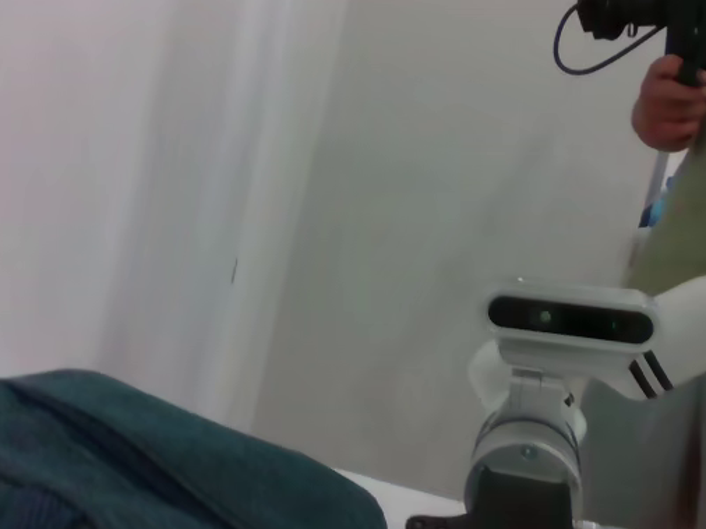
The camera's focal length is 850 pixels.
> The spot at pixel <222, 136> — depth (inches)?
45.3
> Estimate the camera's range to the spot at pixel <334, 10>. In inches, please.
59.6
> Need depth of the spot at pixel <2, 256> from the camera. In inches, please.
28.7
> distance camera the spot at pixel <214, 172>
In inches, please.
45.3
